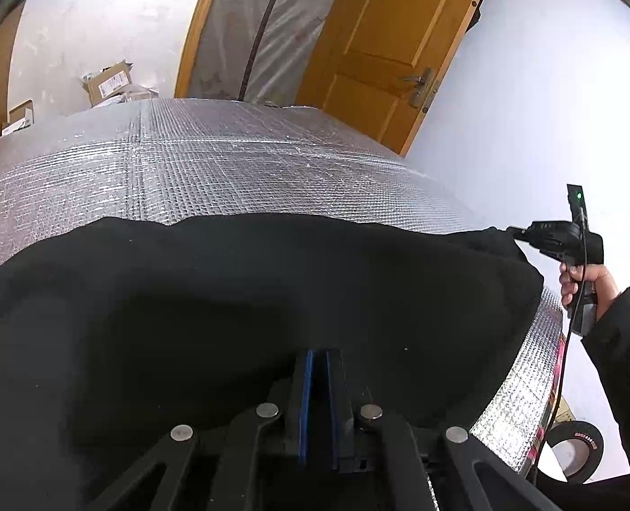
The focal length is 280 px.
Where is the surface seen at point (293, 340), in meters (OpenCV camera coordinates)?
(-0.010, 0.039, 0.123)

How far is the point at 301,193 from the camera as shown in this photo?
0.256m

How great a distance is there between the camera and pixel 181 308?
0.112 m

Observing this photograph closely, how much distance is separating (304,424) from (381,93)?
4.264 feet

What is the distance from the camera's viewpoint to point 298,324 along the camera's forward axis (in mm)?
130

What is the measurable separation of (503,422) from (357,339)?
11.9cm

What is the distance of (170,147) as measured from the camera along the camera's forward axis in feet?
0.857

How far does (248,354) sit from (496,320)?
18.7cm

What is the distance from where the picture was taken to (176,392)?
0.299 ft

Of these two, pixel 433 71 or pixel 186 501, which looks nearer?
pixel 186 501

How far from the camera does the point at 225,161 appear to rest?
0.264m

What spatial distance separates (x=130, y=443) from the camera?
6.8 centimetres

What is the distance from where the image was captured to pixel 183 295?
0.116 metres

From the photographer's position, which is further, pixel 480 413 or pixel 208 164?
pixel 208 164

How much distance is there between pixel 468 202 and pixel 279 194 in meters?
1.067

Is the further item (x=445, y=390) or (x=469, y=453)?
(x=445, y=390)

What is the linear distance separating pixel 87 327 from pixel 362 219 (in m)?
0.230

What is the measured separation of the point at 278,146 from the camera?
34.5 centimetres

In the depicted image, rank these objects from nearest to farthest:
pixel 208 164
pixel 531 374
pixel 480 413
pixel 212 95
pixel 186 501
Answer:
1. pixel 186 501
2. pixel 480 413
3. pixel 531 374
4. pixel 208 164
5. pixel 212 95

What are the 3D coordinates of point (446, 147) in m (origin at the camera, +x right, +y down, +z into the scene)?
(0.586, -0.501, 1.081)

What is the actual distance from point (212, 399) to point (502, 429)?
6.68 inches

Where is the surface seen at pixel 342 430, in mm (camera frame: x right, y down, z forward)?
(7, 47, 64)

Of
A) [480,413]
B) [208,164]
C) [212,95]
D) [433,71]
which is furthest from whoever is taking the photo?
[212,95]
